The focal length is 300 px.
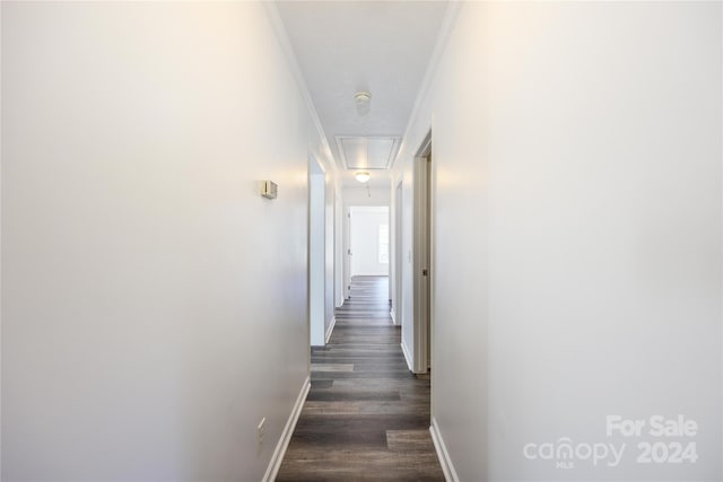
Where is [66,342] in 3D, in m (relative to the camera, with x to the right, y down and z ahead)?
(-0.55, 0.19, 0.55)

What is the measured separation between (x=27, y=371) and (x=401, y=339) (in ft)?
11.5

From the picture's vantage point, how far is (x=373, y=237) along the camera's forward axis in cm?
1088

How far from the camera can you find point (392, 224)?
5.06m

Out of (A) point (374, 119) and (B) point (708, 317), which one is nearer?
(B) point (708, 317)

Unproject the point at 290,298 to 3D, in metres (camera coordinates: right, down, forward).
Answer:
(-0.47, 0.38, 1.99)

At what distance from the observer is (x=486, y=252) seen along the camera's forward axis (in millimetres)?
1112

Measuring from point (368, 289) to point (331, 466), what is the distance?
235 inches

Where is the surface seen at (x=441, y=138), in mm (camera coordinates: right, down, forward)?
(472, -609, 1765)

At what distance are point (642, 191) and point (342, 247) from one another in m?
5.11

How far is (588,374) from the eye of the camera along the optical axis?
635 mm

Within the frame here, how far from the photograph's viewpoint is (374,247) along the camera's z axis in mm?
10844

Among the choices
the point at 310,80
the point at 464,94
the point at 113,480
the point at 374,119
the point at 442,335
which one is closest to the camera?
the point at 113,480

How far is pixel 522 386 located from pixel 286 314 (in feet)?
4.54

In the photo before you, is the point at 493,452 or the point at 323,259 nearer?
the point at 493,452

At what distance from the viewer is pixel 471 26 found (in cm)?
126

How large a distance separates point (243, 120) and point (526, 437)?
149 cm

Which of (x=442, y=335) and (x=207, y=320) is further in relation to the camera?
(x=442, y=335)

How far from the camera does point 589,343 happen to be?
629 mm

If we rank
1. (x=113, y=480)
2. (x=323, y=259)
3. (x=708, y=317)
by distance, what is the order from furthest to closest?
(x=323, y=259), (x=113, y=480), (x=708, y=317)

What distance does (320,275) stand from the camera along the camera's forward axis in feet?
11.4

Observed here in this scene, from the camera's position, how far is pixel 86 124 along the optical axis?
1.89 ft

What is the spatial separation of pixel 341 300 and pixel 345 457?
3.83 meters
